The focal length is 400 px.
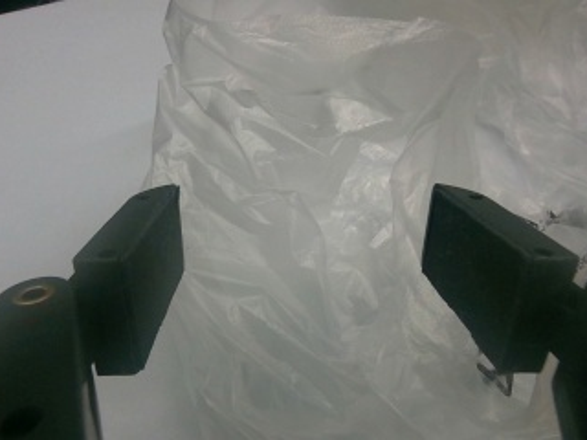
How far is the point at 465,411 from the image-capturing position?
0.487ft

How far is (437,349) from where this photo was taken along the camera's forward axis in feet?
0.559

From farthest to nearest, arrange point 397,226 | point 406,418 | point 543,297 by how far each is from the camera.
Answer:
1. point 397,226
2. point 406,418
3. point 543,297

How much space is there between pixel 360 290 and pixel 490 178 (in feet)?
0.394

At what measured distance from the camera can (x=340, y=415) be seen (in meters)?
0.151

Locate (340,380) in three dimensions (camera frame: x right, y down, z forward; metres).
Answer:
(0.019, 0.065, 0.162)

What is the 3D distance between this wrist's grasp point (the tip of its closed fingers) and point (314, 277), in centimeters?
8.7

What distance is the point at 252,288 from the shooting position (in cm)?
18.8

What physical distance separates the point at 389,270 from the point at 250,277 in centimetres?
7.0

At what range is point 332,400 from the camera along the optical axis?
155 mm

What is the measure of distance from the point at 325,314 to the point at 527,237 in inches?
4.50

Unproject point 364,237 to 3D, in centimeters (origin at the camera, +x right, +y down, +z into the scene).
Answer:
(3.8, 0.9, 21.7)

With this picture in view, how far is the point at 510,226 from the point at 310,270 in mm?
121

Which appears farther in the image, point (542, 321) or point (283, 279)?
point (283, 279)

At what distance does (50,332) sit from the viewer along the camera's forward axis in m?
0.060

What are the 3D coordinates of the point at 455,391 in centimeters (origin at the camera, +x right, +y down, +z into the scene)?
(6.2, 6.6, 15.5)

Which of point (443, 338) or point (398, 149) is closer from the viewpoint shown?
point (443, 338)

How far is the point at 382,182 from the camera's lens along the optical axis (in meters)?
0.244

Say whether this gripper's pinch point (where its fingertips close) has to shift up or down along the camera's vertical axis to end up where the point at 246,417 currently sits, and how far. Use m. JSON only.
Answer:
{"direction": "down", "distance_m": 0.083}

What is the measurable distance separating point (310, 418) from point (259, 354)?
0.032m

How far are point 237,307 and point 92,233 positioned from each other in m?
0.100

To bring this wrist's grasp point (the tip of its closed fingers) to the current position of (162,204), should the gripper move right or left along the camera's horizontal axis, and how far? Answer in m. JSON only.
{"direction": "left", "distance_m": 0.038}

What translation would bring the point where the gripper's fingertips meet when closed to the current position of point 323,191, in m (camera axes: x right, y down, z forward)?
(0.012, -0.019, 0.125)

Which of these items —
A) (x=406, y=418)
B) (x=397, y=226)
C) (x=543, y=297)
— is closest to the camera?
(x=543, y=297)

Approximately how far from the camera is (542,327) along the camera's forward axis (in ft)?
0.253

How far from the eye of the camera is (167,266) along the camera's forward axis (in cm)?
9.7

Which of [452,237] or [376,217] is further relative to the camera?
[376,217]
